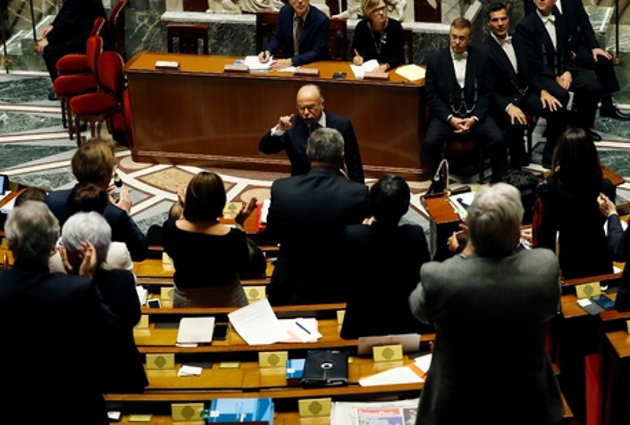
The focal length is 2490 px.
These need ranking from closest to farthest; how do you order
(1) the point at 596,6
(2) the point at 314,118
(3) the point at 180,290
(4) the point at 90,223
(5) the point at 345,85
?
(4) the point at 90,223 < (3) the point at 180,290 < (2) the point at 314,118 < (5) the point at 345,85 < (1) the point at 596,6

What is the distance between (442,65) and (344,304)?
6.11 metres

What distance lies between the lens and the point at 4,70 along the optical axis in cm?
2222

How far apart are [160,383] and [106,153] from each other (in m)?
1.60

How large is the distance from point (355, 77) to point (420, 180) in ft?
2.86

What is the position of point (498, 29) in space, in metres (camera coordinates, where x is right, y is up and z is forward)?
(1.21, 1.20, 16.39)

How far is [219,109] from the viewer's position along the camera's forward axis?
17625 millimetres

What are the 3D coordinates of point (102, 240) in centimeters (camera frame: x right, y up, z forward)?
(-70, -9, 820)

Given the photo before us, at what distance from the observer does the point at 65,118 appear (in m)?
19.2

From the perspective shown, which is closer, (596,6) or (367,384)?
(367,384)

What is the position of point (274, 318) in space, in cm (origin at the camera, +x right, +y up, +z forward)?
(-16, -42, 989)

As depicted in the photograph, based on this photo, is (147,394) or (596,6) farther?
(596,6)

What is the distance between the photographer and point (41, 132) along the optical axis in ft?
63.3

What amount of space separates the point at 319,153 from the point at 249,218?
8.76 ft

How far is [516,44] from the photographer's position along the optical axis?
55.3 ft

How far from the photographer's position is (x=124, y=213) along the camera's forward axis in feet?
34.2

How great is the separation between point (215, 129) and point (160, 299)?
261 inches

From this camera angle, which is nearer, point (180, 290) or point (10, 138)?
point (180, 290)

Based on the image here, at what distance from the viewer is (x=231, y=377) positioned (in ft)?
29.7

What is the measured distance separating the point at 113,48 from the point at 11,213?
1245 cm

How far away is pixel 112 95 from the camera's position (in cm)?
1803

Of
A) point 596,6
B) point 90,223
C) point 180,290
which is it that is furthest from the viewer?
point 596,6

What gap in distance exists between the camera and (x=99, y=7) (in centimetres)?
1961
